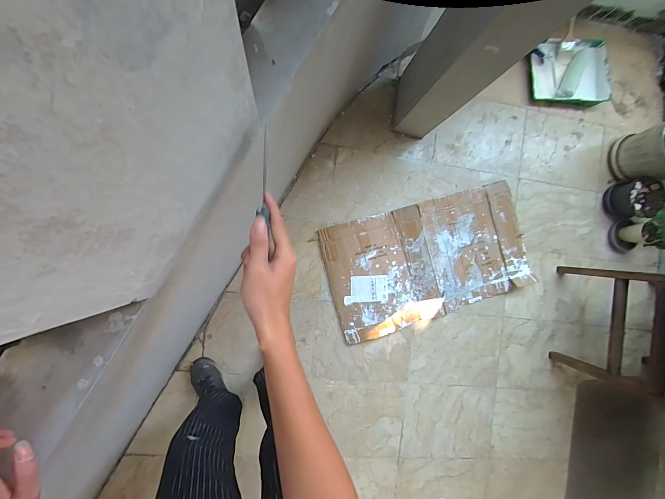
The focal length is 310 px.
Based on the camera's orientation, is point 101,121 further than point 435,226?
No

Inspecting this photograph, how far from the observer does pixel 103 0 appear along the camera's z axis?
11.8 centimetres

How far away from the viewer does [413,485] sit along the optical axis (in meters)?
1.257

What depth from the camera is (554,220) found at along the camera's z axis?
133.5 cm

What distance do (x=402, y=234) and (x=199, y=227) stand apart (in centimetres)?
96.4

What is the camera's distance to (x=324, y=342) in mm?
1214

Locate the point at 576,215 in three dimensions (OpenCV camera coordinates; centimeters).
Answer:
(108.3, -15.3, 136.2)

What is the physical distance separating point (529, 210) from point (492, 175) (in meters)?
0.226

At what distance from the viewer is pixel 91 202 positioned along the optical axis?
0.591ft

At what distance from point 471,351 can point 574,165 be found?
939 millimetres

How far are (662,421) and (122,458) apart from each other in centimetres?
218.9

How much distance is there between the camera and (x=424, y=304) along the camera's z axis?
125.6cm

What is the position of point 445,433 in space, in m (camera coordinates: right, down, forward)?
(0.475, 0.774, 1.293)

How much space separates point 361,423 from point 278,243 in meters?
1.148

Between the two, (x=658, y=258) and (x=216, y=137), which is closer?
(x=216, y=137)

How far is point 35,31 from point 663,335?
1455 mm

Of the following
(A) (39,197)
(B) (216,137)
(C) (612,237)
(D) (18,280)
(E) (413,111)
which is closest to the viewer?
(A) (39,197)

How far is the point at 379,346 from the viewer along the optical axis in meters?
1.256

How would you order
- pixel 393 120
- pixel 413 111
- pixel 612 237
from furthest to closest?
pixel 612 237, pixel 393 120, pixel 413 111

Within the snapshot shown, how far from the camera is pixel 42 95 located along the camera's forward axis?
4.66 inches

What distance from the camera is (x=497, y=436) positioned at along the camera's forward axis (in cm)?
133.1

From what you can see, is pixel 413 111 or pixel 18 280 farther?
pixel 413 111

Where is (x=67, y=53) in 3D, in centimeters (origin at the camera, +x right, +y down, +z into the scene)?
(-10.1, -7.5, 11.7)
